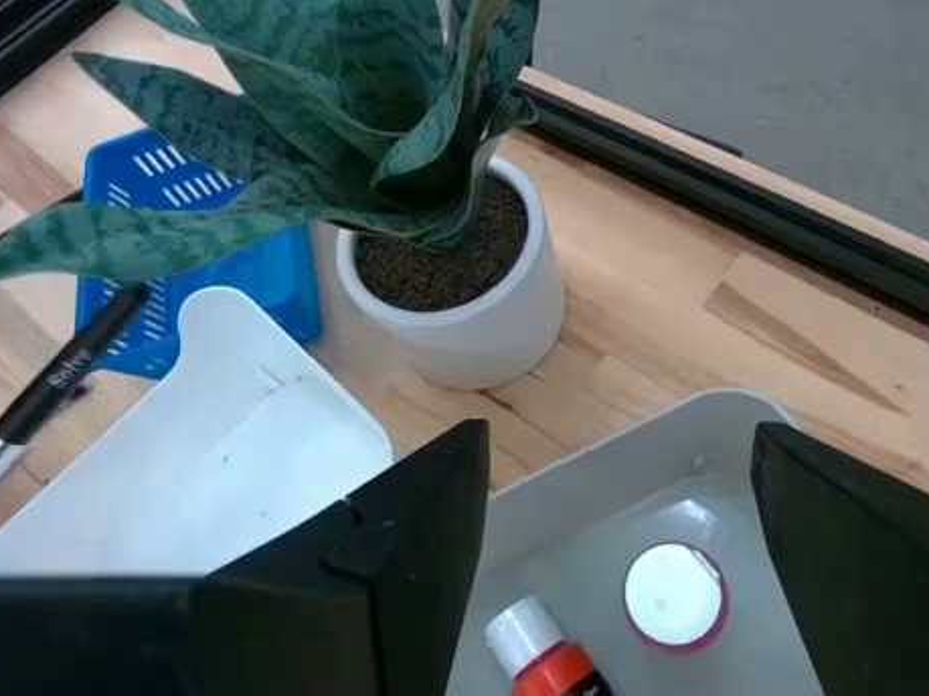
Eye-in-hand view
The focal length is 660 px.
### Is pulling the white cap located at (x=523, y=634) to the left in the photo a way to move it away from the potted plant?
no

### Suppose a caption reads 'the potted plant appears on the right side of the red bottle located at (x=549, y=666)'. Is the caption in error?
yes

